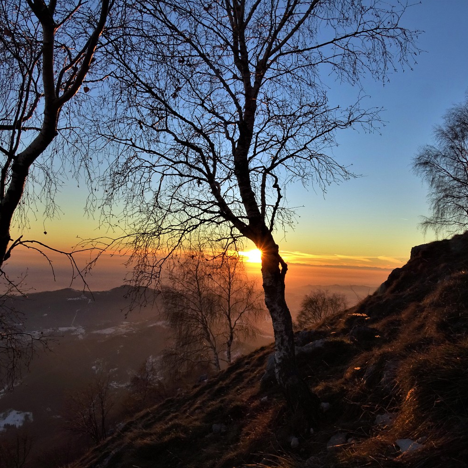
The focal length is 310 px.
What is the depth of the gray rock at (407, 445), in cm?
255.5
